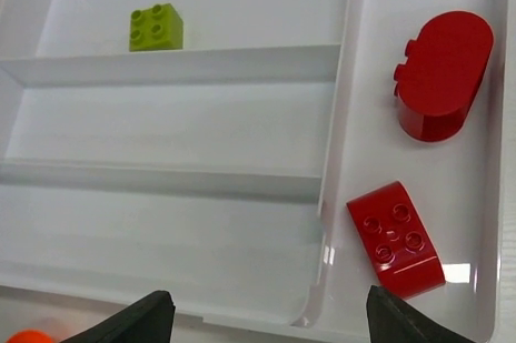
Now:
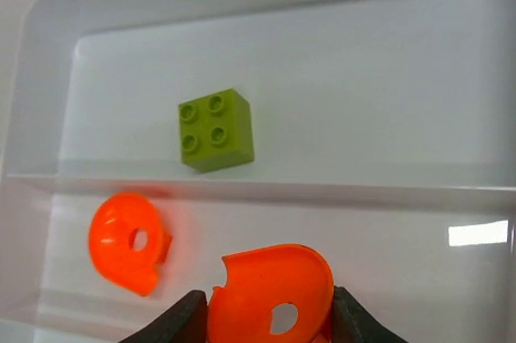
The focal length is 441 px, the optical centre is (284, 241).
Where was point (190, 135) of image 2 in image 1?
[137, 30]
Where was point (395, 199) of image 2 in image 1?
[270, 70]
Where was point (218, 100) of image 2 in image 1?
[159, 8]
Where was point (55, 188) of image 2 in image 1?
[28, 83]
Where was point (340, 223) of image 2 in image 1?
[236, 93]
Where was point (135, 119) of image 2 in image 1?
[97, 34]
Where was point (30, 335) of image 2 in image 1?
out of view
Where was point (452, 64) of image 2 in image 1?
out of view
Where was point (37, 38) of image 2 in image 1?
out of view
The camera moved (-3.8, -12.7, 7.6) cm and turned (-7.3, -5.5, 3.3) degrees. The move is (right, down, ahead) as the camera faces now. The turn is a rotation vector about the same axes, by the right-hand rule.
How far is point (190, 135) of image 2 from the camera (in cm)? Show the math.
Match in image 1: (137, 30)
Lens distortion: small
With the camera's turn undone = (137, 30) rotated by (7.3, 5.5, -3.3) degrees = (160, -28)
Shift in y = -28 - 135 = -163 px
Pixels from centre = -28 - 241 = -269 px
Depth = (focal length · move down - pixels from centre · move ahead) / shift = (441 · (-12.7) - (-269) · 7.6) / (-163) = (-5600.7 - (-2044.4)) / (-163) = -3556.3 / (-163) = 21.8 cm
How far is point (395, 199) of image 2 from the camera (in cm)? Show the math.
Match in image 1: (270, 70)
Lens distortion: small
With the camera's turn undone = (270, 70) rotated by (7.3, 5.5, -3.3) degrees = (301, 1)
Shift in y = 1 - 199 = -198 px
Pixels from centre = 1 - 241 = -240 px
Depth = (focal length · move down - pixels from centre · move ahead) / shift = (441 · (-12.7) - (-240) · 7.6) / (-198) = (-5600.7 - (-1824)) / (-198) = -3776.7 / (-198) = 19.1 cm
